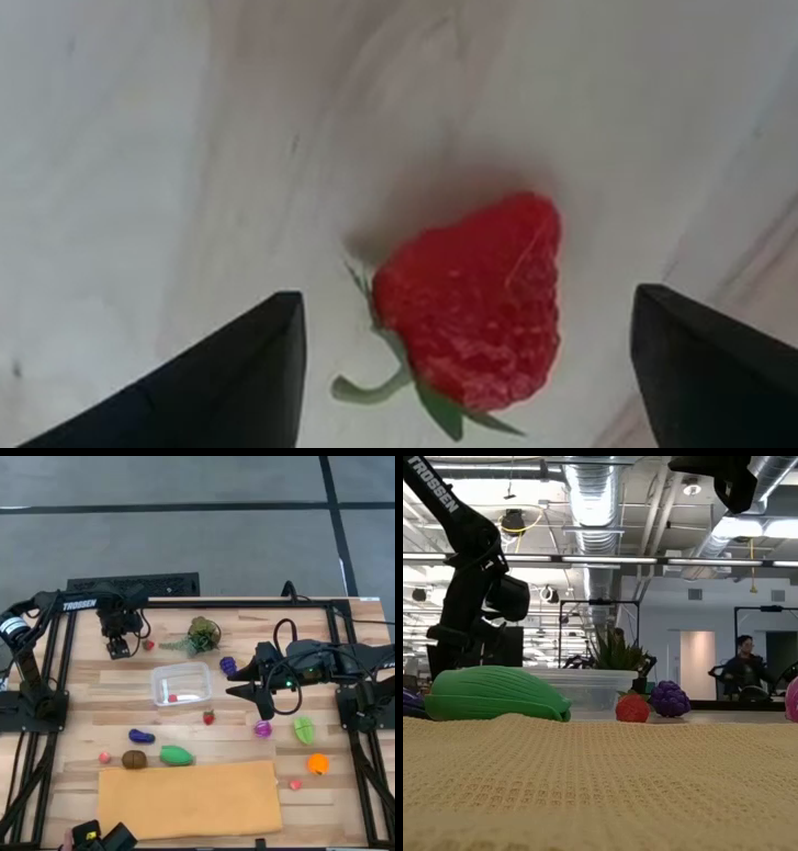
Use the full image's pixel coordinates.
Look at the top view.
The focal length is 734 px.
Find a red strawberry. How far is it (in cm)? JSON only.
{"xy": [474, 304], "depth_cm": 11.0}
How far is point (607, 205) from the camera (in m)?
0.127
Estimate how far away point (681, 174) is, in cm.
12.3
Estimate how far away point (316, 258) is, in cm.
13.7
